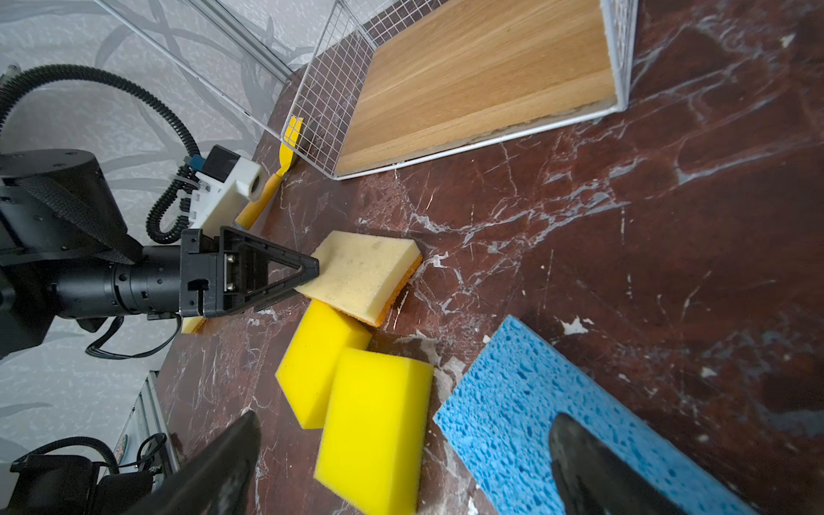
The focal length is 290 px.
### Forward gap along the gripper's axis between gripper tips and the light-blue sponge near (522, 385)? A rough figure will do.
Approximately 0.05m

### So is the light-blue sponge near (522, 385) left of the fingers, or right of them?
Right

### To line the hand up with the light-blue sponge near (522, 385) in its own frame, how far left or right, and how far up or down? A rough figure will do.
0.07m right and 0.04m down

